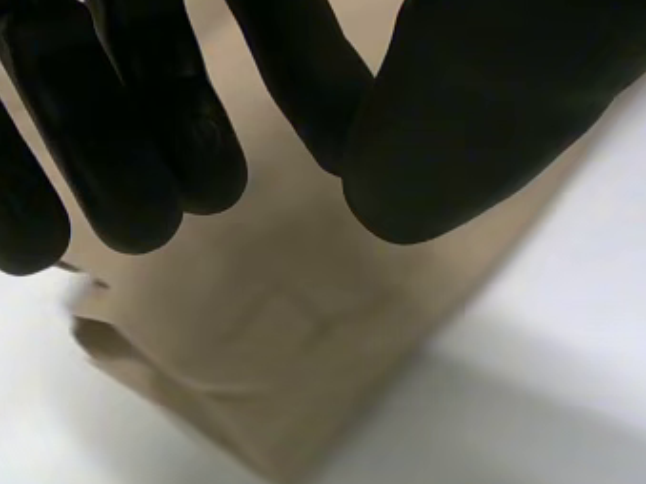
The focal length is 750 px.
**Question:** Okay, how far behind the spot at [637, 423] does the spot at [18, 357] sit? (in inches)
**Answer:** 5.0

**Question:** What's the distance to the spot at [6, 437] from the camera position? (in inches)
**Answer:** 11.7

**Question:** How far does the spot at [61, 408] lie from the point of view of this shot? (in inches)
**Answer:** 11.6

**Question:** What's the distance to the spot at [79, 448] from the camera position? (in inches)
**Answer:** 10.8

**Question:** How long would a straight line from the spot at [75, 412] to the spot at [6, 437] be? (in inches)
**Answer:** 1.4

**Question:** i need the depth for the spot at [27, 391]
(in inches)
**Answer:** 12.2

